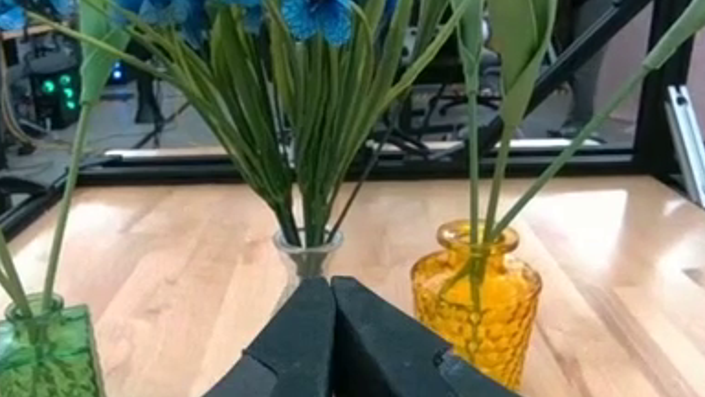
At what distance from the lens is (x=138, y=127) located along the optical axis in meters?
4.540

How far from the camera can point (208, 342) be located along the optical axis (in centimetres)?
41.5

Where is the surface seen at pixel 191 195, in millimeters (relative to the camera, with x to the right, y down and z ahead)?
(-198, -3, 712)

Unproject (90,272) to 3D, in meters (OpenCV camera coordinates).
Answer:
(-0.240, 0.068, 0.518)

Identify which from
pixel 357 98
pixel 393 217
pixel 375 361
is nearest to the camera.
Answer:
pixel 375 361

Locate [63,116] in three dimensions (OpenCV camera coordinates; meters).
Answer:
(-2.450, -0.696, 4.780)

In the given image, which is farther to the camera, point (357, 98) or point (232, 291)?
point (232, 291)

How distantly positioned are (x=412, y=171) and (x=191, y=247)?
1.013 ft

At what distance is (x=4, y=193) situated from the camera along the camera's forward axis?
2.198ft

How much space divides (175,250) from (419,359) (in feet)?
1.708

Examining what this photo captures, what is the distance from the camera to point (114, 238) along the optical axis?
59.0 centimetres

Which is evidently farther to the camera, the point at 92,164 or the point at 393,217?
the point at 92,164

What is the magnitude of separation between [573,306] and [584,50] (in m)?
0.361

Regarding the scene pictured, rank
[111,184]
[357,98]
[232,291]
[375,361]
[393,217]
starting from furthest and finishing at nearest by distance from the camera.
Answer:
[111,184] > [393,217] > [232,291] > [357,98] > [375,361]

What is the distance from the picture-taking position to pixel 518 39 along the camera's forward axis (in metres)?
0.256

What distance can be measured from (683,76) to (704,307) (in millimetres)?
351

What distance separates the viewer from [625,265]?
53.3cm

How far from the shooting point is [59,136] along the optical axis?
14.306 ft

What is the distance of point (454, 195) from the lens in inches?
27.69

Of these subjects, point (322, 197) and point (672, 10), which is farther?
point (672, 10)

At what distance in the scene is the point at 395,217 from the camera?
64.3 centimetres

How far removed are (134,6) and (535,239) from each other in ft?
1.440

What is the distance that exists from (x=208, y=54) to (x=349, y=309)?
216mm
